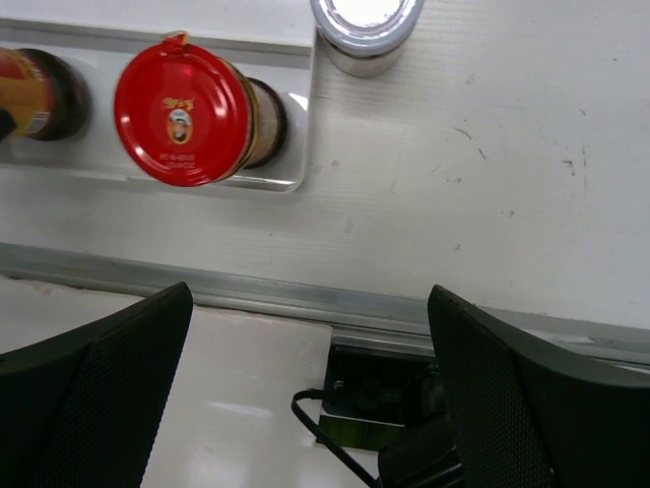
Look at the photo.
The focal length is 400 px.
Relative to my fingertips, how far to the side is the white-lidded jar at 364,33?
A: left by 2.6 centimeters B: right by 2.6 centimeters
B: right by 2.6 centimeters
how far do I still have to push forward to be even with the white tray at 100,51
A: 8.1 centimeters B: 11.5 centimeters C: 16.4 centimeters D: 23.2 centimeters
D: 23.2 centimeters
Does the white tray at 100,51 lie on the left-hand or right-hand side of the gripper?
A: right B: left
B: left
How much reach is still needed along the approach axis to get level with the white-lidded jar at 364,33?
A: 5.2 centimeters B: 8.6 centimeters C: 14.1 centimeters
C: 14.1 centimeters
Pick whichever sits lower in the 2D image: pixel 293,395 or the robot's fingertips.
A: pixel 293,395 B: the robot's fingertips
A: pixel 293,395
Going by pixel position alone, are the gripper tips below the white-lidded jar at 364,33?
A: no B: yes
B: yes
